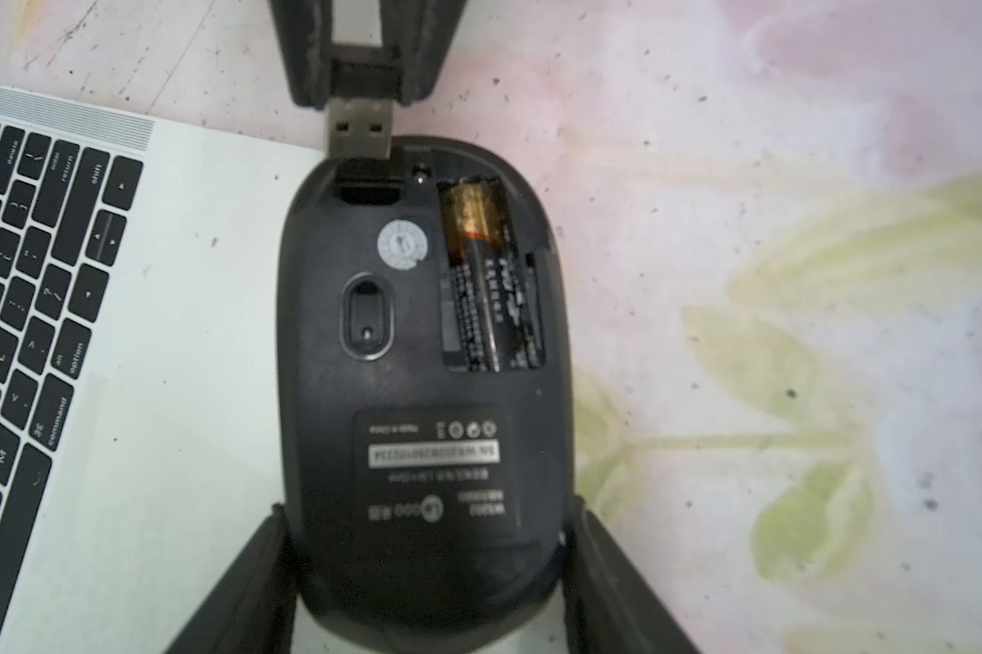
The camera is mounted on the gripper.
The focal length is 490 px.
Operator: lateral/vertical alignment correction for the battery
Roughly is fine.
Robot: 1 cm to the right; 4 cm up
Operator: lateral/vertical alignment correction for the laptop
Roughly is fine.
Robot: 7 cm to the left; 0 cm up
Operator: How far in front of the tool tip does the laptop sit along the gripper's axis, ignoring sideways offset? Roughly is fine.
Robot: 6 cm
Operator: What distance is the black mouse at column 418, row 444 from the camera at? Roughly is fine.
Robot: 8 cm
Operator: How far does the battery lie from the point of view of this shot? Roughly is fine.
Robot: 9 cm
